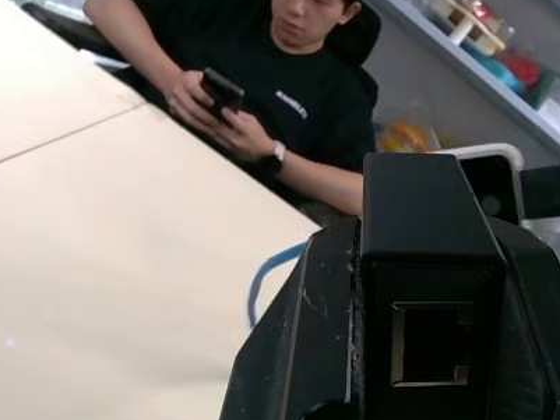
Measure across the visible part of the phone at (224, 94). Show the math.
Real size ≈ 6.4 cm
Opposite edges: (216, 71), (229, 109)
Size in the image = √((229 − 216)² + (109 − 71)²) = 40 px
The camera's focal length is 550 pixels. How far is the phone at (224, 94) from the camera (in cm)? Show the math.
Depth = focal length × real size / size in the image = 550 × 6.4 / 40 = 88.0 cm
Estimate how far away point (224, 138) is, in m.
0.929
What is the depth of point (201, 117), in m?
0.903
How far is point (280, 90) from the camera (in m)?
1.099
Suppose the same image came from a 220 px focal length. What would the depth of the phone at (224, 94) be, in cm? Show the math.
Depth = focal length × real size / size in the image = 220 × 6.4 / 40 = 35.2 cm
